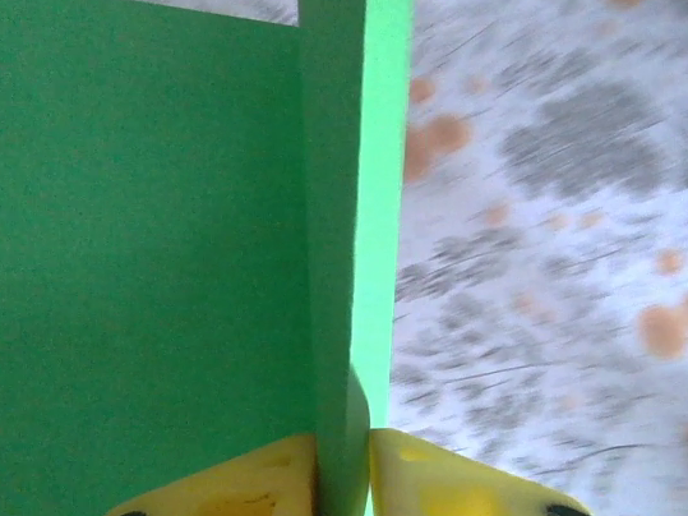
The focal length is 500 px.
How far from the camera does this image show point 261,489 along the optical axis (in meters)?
0.07

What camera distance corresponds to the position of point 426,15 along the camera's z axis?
0.39 m

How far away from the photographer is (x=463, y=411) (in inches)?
11.64

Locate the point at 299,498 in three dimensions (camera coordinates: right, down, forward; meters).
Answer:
(-0.006, 0.033, 0.066)

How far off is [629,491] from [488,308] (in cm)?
14.0

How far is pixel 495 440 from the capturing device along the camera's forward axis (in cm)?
29.4

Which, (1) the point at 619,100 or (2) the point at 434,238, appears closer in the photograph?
(2) the point at 434,238

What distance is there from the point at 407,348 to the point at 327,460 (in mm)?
244

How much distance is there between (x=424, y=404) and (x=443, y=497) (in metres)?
0.23

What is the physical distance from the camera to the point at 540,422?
0.30 m

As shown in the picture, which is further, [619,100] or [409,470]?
[619,100]

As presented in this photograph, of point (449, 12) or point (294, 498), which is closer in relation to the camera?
point (294, 498)

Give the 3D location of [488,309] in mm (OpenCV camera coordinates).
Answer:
(93, 34, 321)

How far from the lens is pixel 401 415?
0.942ft

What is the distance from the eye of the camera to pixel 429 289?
0.32m

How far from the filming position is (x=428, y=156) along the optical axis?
348 mm

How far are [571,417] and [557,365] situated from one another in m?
0.03
